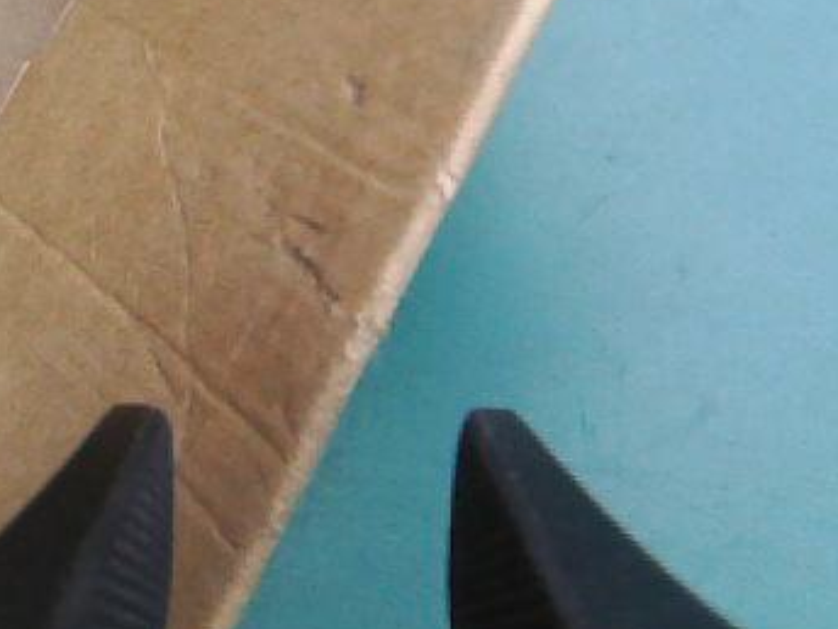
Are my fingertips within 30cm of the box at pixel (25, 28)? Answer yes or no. Yes.
